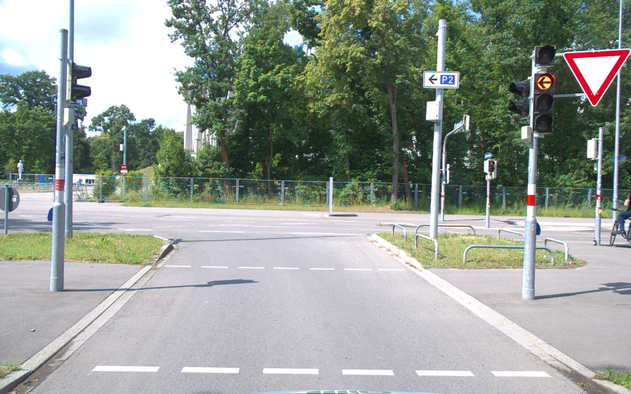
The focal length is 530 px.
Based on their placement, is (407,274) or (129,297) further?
(407,274)

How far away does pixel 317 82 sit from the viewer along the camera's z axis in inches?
1640

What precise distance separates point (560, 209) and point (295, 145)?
2162 cm

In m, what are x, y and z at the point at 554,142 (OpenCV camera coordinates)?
(20.49, -4.34, 46.42)

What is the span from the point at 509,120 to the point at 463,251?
34.6m

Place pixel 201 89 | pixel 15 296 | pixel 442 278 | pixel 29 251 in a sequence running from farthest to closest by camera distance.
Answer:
pixel 201 89, pixel 29 251, pixel 442 278, pixel 15 296

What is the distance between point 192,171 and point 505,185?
2612cm

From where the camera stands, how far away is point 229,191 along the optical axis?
43.3m

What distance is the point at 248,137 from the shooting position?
45.2 m

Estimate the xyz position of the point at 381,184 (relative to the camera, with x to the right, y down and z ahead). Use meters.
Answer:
(4.84, -0.70, 42.41)

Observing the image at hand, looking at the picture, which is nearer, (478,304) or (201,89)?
(478,304)

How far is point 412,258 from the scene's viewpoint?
11.4 meters

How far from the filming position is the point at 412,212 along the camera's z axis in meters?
38.3

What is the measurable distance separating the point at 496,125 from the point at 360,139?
12476 millimetres

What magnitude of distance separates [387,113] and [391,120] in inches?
39.0

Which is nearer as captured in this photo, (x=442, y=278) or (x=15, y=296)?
(x=15, y=296)

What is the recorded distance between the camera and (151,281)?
862 centimetres

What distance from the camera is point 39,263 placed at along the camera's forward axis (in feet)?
32.0

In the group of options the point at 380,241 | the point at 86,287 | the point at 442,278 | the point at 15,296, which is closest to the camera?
the point at 15,296

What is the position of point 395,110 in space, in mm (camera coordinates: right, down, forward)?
(5486, -5833, 39155)

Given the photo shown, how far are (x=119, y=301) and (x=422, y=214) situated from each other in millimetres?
31817

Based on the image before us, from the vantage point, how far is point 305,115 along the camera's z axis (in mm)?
47037

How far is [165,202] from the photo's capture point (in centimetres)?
4091
